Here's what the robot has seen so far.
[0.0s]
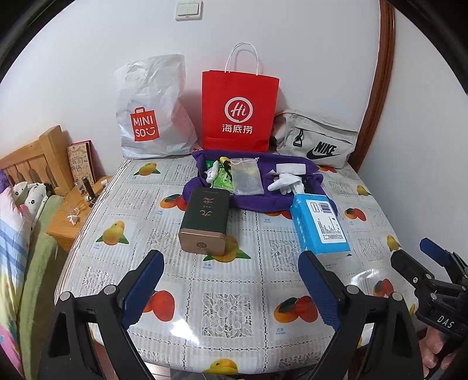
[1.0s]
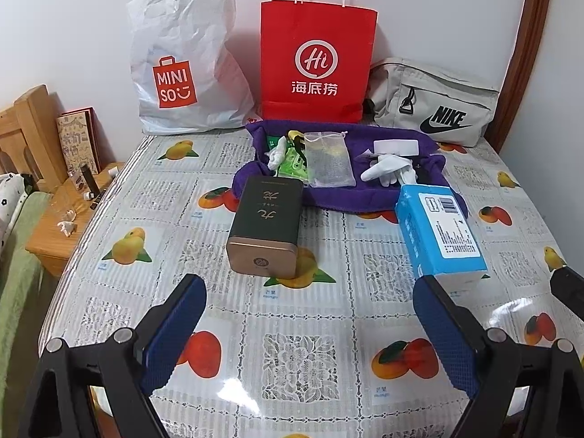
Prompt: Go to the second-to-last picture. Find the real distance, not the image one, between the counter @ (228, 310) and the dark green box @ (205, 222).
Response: 6 inches

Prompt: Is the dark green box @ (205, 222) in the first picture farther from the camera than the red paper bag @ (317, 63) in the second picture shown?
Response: No

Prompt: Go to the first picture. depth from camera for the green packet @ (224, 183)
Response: 17 inches

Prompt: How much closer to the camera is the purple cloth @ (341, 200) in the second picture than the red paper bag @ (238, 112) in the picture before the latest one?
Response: 4 inches

